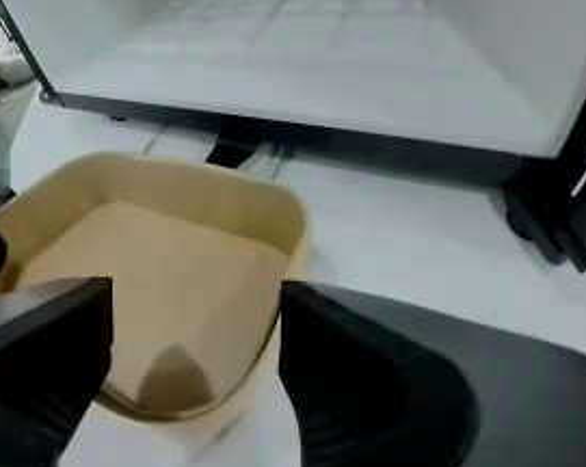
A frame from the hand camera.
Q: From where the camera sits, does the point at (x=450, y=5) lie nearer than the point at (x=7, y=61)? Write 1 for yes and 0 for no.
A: 1
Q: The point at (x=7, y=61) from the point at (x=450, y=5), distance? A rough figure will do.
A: 3.55 m
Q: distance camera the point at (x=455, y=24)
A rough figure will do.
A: 0.20 m
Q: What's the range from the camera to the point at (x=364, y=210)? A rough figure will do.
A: 0.20 m
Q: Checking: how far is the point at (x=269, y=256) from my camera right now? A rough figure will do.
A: 0.16 m
